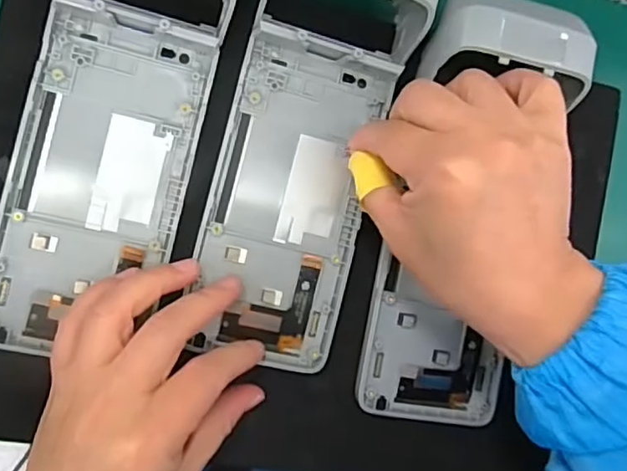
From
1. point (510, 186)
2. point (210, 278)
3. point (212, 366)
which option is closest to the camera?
point (510, 186)

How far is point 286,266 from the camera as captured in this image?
301 millimetres

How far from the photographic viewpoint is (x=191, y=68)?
0.927 ft

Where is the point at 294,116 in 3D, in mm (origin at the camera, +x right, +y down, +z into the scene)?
(-10, -62, 296)

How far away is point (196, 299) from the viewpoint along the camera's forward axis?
0.267 meters

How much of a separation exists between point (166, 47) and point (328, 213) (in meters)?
0.118

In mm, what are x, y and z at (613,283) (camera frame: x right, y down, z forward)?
(123, 19, 248)

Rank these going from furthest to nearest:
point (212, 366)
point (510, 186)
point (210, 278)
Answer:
point (210, 278), point (212, 366), point (510, 186)

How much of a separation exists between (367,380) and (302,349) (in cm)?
3.9

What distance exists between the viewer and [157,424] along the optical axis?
23.8cm

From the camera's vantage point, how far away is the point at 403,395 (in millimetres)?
321

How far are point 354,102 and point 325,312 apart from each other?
11.1 centimetres

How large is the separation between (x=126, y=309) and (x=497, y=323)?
15.7cm

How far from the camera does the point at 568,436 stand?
0.804 ft

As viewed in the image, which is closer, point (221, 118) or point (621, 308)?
point (621, 308)

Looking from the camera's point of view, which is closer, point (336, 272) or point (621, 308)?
point (621, 308)

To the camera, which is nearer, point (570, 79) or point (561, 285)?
point (561, 285)

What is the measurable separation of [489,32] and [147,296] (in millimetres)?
203

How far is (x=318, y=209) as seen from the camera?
0.305m

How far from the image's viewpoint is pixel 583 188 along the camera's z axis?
1.161ft

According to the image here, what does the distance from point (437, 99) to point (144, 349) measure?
0.165 metres

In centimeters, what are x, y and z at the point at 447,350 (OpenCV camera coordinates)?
(7.2, 6.2, 32.5)

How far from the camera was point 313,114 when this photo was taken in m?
0.298
